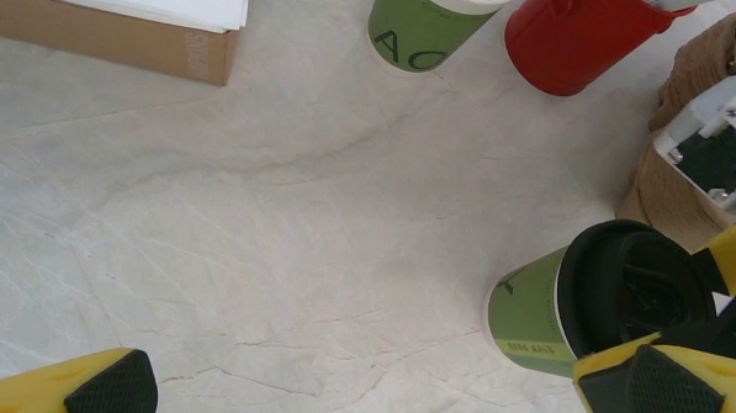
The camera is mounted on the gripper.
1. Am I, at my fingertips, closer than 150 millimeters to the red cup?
No
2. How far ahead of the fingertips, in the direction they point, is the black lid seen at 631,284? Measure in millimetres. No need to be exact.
Approximately 117 millimeters.
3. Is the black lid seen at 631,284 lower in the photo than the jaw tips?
No.
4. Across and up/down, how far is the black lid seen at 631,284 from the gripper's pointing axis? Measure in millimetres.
Move the gripper 115 millimeters right and 68 millimeters down.
